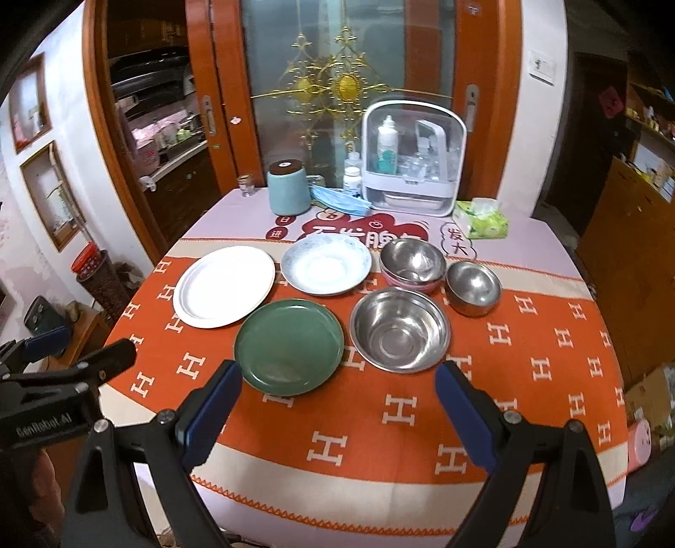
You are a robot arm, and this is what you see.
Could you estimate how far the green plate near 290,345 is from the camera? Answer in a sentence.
The camera is separated from the green plate near 290,345 by 15.8 inches.
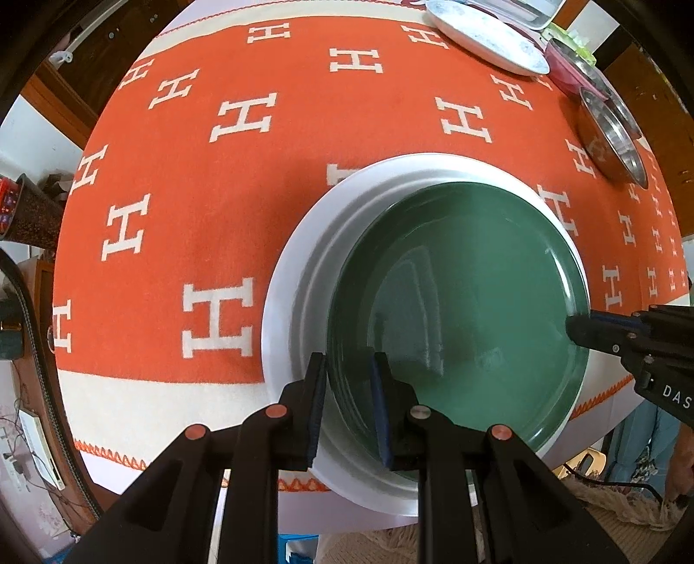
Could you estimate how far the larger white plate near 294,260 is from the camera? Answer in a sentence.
The camera is separated from the larger white plate near 294,260 by 5.0 inches.
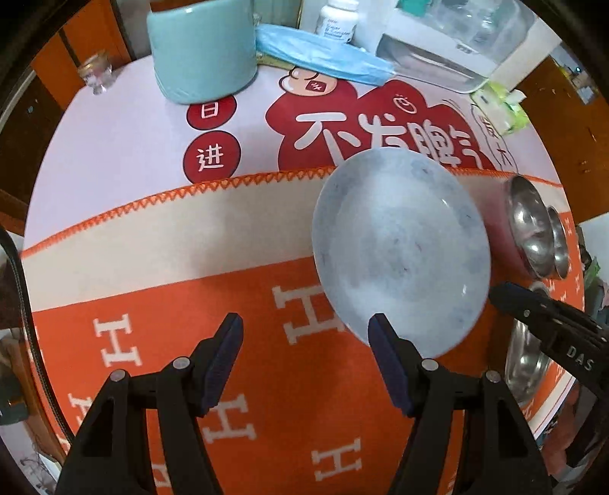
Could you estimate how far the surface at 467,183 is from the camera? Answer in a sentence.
The camera is separated from the surface at 467,183 by 8.9 inches.
